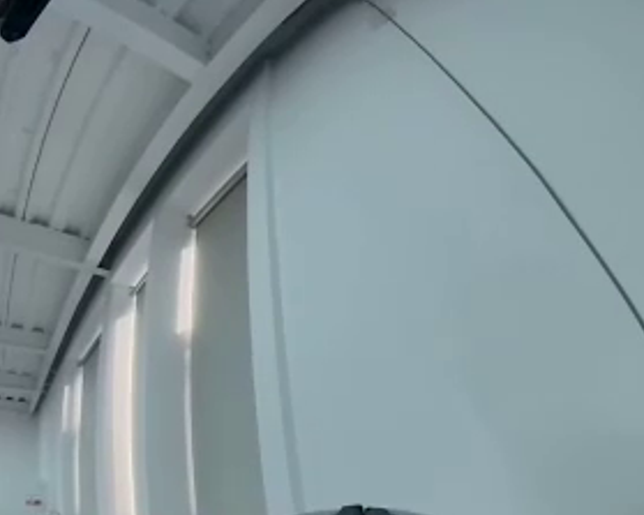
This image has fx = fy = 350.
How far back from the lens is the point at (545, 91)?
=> About 56.7 cm.
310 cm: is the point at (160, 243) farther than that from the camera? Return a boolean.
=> false
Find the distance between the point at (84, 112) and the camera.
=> Looks like 171.7 cm.
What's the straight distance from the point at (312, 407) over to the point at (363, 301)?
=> Just about 25.4 cm.
